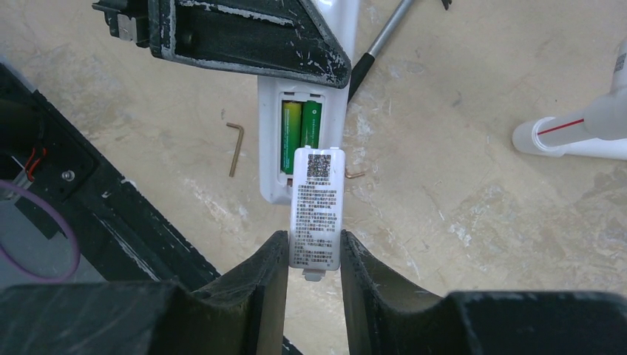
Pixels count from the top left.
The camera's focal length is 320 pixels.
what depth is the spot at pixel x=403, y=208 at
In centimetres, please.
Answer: 36.4 centimetres
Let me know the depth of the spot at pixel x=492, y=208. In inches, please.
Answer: 14.0 inches
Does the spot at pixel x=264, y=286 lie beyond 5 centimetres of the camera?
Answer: Yep
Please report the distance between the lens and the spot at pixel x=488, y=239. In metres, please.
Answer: 0.356 metres
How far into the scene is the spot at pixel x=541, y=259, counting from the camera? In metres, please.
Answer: 0.350 metres
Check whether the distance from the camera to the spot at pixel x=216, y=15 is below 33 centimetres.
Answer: Yep
